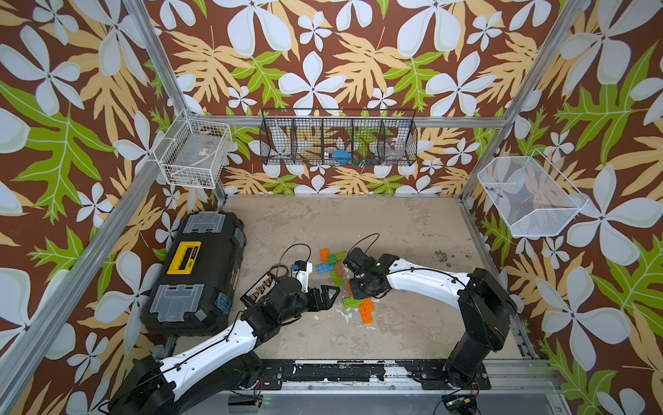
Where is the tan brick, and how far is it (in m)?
(339, 272), 0.955 m
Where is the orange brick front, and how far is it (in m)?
(324, 253), 1.011 m
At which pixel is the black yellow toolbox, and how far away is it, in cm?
(201, 269), 79.3 cm
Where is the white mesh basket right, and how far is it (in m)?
(522, 190), 0.894 m
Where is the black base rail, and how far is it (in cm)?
(430, 374), 75.8 cm
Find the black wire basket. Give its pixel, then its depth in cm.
(374, 137), 99.3 cm
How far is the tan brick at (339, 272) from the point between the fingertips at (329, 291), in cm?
16.3
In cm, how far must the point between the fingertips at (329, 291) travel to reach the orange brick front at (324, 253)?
23.3
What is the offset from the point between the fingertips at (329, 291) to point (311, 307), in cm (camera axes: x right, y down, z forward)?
-4.9, 2.3, -8.6
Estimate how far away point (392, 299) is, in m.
0.92
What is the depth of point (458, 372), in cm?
65.2
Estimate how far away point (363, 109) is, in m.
0.93
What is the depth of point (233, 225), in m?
0.93
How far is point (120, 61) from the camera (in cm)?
66.4
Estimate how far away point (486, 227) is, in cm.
111.2
